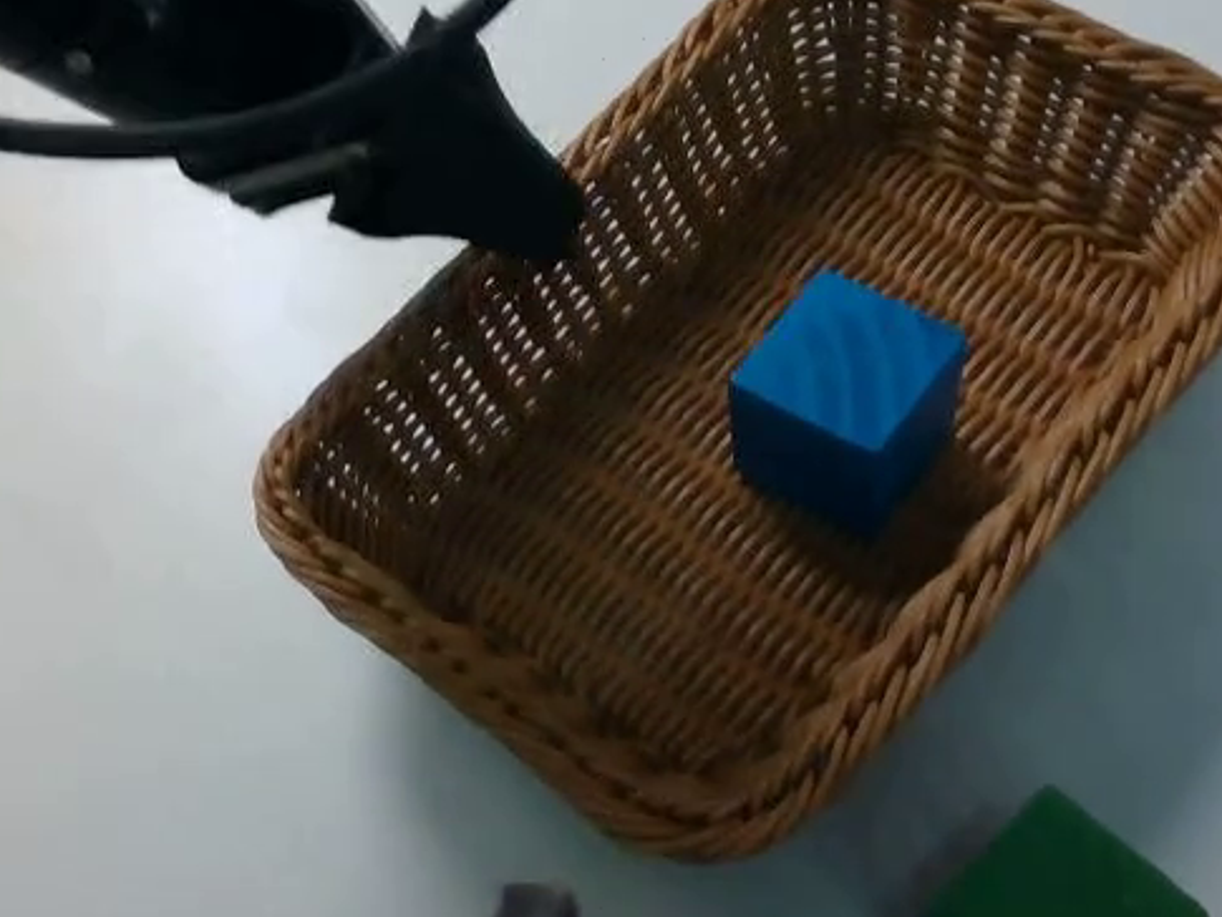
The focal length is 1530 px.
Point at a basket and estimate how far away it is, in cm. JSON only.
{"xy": [507, 492], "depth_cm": 50.2}
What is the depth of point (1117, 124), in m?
0.49
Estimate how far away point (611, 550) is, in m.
0.49
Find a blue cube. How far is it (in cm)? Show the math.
Position in the image: (842, 401)
Edge pixels: (797, 505), (889, 300)
Size in the image = sqrt((889 - 797)^2 + (505 - 300)^2) = 225 px
Actual size ≈ 6.6 cm
Depth = focal length * actual size / size in the image = 1530 * 6.6 / 225 = 44.9 cm
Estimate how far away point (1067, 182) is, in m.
0.51
